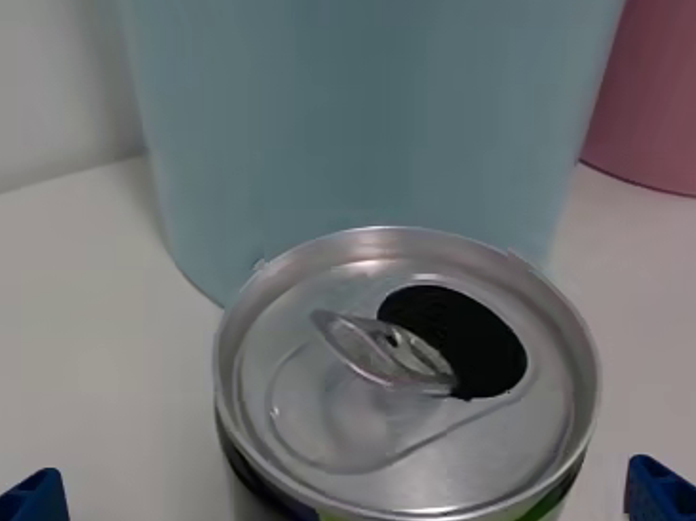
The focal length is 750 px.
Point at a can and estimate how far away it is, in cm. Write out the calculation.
Position in the image: (394, 453)
Edge pixels: (232, 501), (561, 501)
Span in pixels = 561 - 232 = 329 px
True span: about 4.3 cm
Distance = focal length * true span / span in pixels = 750 * 4.3 / 329 = 9.8 cm
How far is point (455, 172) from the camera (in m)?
0.202
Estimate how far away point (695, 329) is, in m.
0.250
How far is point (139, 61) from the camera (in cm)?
21.4
